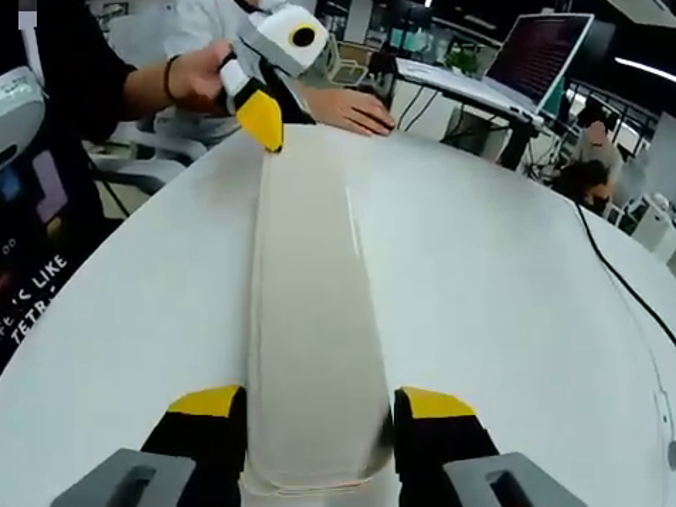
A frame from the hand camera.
How far does the camera sit from point 431,332? 185 mm
Please report the distance between the lens and point 340,400. 104 mm
Is point 553,261 or point 569,346 the nearer one? Point 569,346
I'd like to know the distance between point 431,332 and point 400,4. 4277 mm
